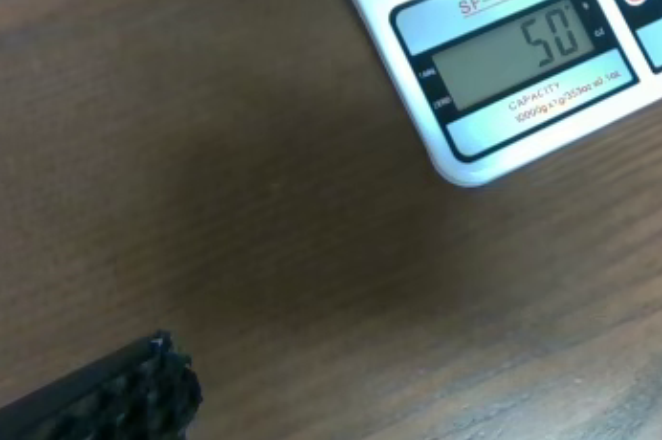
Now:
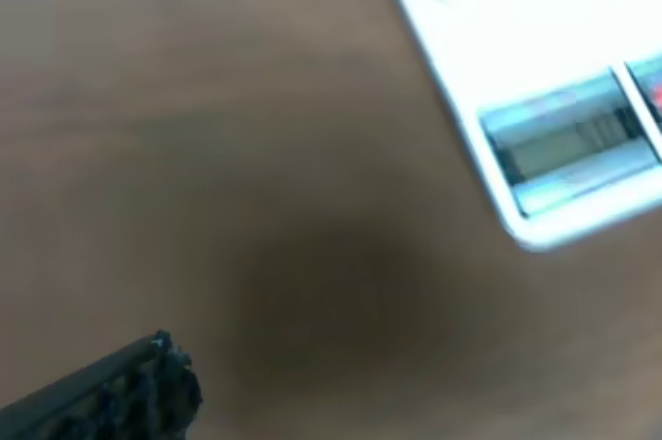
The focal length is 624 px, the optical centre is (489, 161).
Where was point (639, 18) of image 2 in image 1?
out of view
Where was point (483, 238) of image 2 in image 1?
[415, 184]
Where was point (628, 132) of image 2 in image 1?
[595, 43]
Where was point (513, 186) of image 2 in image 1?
[447, 122]
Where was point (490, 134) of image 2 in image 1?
[415, 53]
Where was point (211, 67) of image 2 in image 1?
out of view
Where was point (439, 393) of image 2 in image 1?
[369, 381]
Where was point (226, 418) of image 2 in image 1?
hidden
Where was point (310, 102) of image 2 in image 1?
[181, 17]
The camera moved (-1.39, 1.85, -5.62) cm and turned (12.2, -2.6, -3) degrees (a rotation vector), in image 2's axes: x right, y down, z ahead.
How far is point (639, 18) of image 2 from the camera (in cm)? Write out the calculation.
Same point in image 1: out of view, so can't triangulate
Depth ≈ 28.8 cm
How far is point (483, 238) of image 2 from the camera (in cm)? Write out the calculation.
Same point in image 1: (415, 184)
Lens distortion: small
Without the rotation = (415, 184) rotated by (-12.2, 2.6, 3) degrees = (437, 316)
Shift in y = 316 - 238 = 78 px
Pixels from centre = 316 - 161 = 155 px
Depth = (focal length * move down - pixels from centre * move ahead) / shift = (624 * 1.85 - 155 * (-5.62)) / 78 = (1154.4 - (-871.1)) / 78 = 2025.5 / 78 = 26.0 cm
